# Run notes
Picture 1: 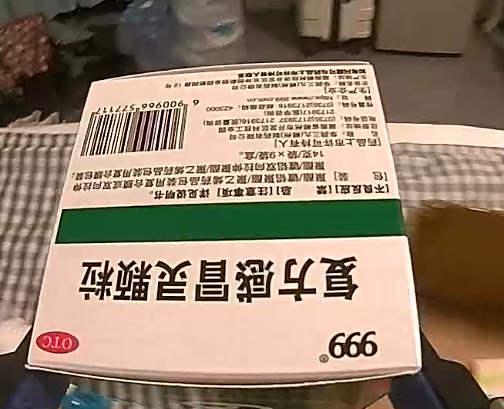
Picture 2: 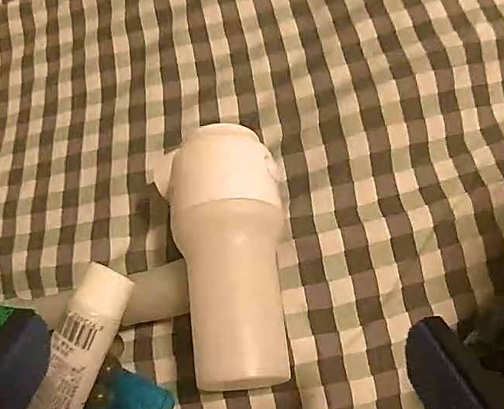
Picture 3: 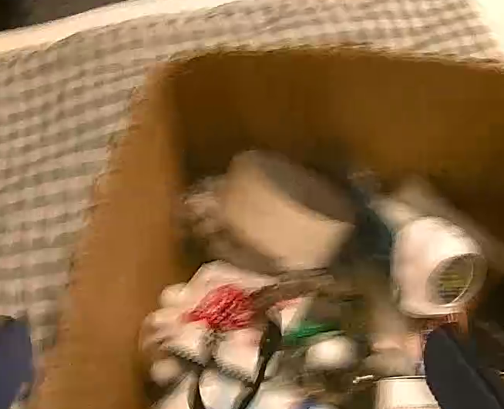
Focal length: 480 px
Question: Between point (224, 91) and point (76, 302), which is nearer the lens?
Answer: point (76, 302)

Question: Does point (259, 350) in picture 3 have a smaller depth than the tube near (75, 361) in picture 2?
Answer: no

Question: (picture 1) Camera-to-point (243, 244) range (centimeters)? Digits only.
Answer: 8.2

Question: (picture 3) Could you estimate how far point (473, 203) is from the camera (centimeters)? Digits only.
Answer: 31.1

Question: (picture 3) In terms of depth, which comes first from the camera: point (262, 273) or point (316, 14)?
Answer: point (262, 273)

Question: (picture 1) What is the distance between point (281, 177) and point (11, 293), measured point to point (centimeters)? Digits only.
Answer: 47.5

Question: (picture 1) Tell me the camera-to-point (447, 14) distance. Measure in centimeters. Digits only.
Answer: 159.1

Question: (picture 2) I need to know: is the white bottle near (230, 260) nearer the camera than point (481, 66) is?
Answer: yes

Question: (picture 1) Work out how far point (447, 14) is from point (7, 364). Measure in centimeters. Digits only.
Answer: 186.3

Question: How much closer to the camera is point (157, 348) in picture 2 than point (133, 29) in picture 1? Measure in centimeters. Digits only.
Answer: 141.7

